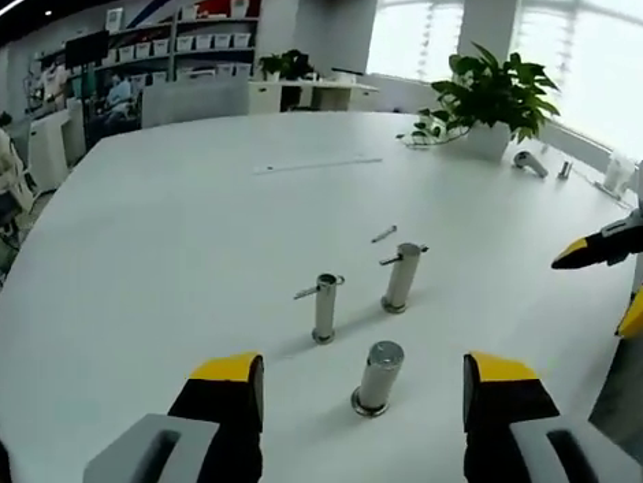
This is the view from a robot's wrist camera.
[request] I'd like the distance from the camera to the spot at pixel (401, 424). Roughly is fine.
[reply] 17 centimeters
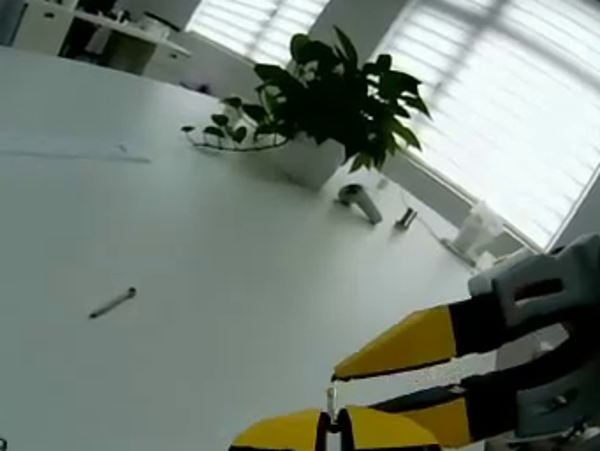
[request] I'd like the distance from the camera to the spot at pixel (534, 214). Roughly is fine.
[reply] 207 centimeters
